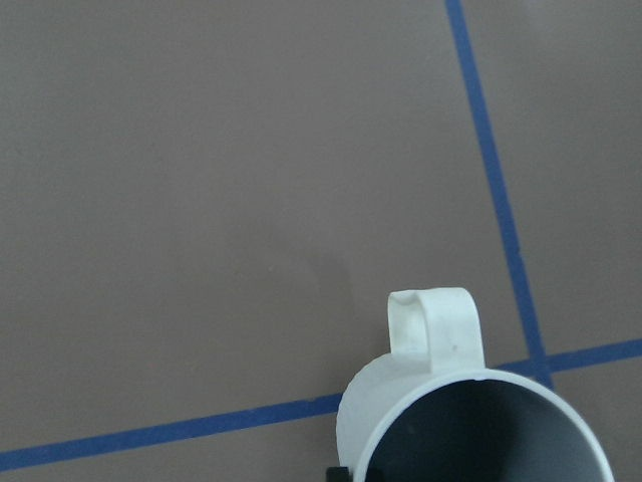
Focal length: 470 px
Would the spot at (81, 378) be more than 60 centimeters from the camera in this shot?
Nope

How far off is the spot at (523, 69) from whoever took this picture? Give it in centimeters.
The range from the camera to the spot at (523, 69) is 29.5 centimeters.

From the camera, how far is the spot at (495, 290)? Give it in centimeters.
Seen from the camera, the spot at (495, 290) lies at a depth of 27.5 centimeters.

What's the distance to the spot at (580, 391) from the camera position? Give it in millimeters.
The distance from the camera to the spot at (580, 391) is 269 millimeters.

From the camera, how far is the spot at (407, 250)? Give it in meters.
Along the camera's viewing axis, the spot at (407, 250) is 0.276 meters out.

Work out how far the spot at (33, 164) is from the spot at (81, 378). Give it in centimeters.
Straight-line distance, the spot at (33, 164) to the spot at (81, 378): 12.8 centimeters.

